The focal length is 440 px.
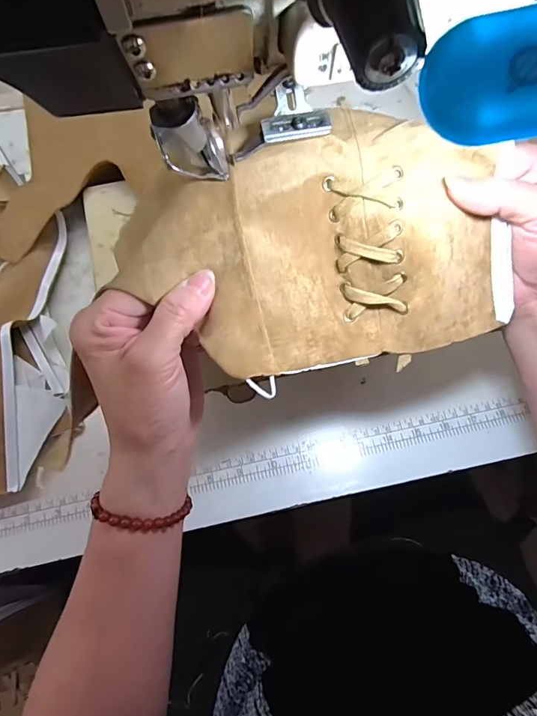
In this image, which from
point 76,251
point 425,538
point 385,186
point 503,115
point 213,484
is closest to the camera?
point 503,115

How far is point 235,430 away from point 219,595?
0.635 feet

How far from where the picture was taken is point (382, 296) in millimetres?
251

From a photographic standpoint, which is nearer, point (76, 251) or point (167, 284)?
point (167, 284)

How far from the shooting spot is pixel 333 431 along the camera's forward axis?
38.2cm

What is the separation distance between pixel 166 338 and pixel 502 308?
0.652 ft

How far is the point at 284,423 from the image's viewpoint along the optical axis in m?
0.386

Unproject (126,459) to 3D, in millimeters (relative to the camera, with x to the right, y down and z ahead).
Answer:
(-76, 55, 238)

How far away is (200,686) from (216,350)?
38.1 centimetres

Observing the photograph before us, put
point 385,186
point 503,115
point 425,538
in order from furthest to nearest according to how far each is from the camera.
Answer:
point 425,538 > point 385,186 > point 503,115

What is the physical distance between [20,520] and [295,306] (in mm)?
299

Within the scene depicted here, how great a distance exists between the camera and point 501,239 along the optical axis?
24.6cm

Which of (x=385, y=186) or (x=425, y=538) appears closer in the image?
(x=385, y=186)

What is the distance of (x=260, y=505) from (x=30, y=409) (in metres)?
0.213

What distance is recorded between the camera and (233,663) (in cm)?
38.6

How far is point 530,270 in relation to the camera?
0.806 feet

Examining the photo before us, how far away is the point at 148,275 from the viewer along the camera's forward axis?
0.229m

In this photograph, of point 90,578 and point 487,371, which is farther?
point 487,371

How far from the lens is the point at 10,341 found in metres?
0.379

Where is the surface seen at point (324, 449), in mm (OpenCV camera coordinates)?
(49, 79, 375)

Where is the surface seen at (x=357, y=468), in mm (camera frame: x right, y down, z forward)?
(76, 94, 368)

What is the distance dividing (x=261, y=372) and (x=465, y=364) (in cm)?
25.5

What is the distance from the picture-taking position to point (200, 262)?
239 millimetres
